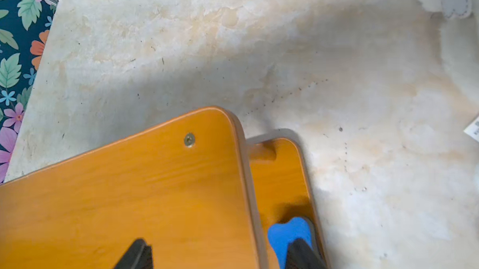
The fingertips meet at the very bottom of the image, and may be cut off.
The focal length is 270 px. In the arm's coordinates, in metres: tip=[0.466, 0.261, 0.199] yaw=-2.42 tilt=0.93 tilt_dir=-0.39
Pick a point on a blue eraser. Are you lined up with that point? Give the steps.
Blue eraser: at (285, 233)
Spot straight below the gripper: (252, 240)
Offset right in the image ≈ -0.019 m (measured in the arm's xy plane; from this camera angle, the point appears right of the landing spot)
Offset up in the image ≈ -0.008 m (measured in the arm's xy plane; from this camera angle, the point appears above the landing spot)
Image right, in the arm's axes = (cos(yaw), sin(yaw)) = (cos(-2.42), sin(-2.42)) = (-0.751, -0.661)
Image up, in the arm's axes = (-sin(yaw), cos(yaw)) = (0.661, -0.751)
Move = offset right × image right + offset up × image up = -0.019 × (-0.751, -0.661) + (-0.008) × (0.661, -0.751) = (0.009, 0.019) m
Goal = tip + move = (0.466, 0.261) + (0.009, 0.019) = (0.475, 0.280) m
Distance to move = √(0.009² + 0.019²) = 0.021 m
Lined up (within 0.02 m)? 0.021 ≥ 0.02, so no
